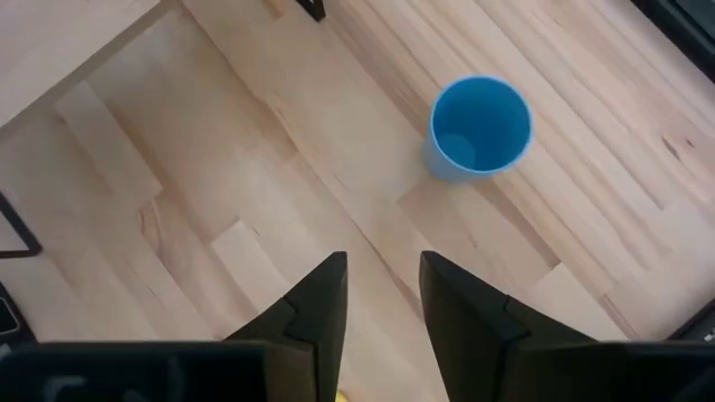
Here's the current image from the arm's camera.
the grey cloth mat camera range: No grey cloth mat visible.
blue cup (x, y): (480,126)
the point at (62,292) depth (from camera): 377mm.
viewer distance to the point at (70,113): 402mm.
